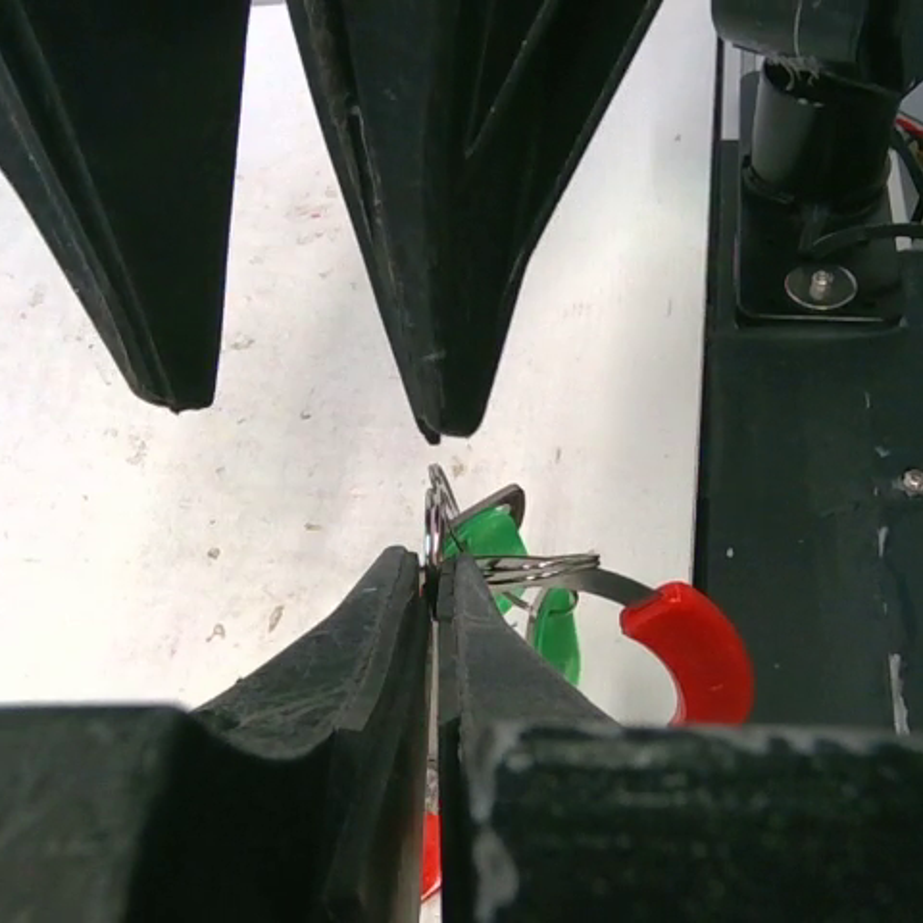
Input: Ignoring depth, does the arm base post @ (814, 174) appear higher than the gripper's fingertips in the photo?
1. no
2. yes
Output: 2.
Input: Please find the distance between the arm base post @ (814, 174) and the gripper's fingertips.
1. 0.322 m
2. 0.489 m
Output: 1.
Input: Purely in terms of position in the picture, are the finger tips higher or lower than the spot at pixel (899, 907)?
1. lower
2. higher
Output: 2.
